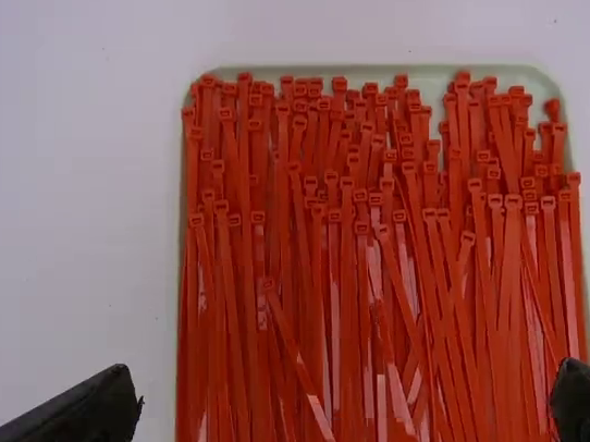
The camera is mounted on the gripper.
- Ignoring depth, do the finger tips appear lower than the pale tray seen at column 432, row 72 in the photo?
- Yes.
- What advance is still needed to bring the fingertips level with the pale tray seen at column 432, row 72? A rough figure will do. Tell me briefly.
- Something like 25 cm.
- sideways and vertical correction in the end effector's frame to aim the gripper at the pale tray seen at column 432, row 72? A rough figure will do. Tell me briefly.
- You'd move 6 cm right and 4 cm up.
